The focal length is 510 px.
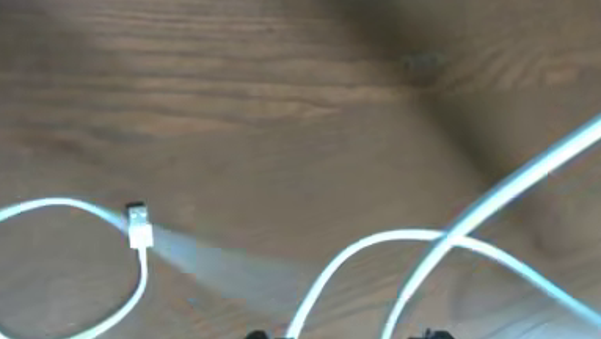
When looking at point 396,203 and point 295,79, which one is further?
point 396,203

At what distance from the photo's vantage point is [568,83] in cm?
70.3

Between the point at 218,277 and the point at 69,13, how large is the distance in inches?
7.92

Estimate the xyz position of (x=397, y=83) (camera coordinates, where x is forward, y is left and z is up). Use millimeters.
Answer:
(505, -98, 85)

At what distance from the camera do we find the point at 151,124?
36.3 centimetres

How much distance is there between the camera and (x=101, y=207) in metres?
0.33

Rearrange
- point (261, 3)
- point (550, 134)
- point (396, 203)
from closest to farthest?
point (261, 3)
point (396, 203)
point (550, 134)

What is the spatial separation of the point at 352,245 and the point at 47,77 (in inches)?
10.02

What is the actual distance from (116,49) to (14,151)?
0.10 metres

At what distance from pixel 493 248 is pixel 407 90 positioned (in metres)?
0.20

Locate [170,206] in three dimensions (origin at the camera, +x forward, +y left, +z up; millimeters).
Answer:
(357, 87, -25)

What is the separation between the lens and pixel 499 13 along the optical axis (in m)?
0.64

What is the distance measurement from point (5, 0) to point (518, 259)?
1.712 feet

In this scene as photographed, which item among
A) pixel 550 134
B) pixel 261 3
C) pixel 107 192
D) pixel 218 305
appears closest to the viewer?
pixel 107 192

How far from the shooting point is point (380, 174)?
1.531ft

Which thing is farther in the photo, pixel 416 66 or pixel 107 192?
pixel 416 66

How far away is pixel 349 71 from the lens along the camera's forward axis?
18.67 inches

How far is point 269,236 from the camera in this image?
392 mm

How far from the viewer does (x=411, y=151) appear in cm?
49.6

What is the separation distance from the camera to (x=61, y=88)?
337 millimetres

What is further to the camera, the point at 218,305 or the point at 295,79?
the point at 295,79

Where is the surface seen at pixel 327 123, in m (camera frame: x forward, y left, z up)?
(0.447, -0.024, 0.040)

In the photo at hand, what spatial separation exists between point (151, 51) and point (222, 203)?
119mm
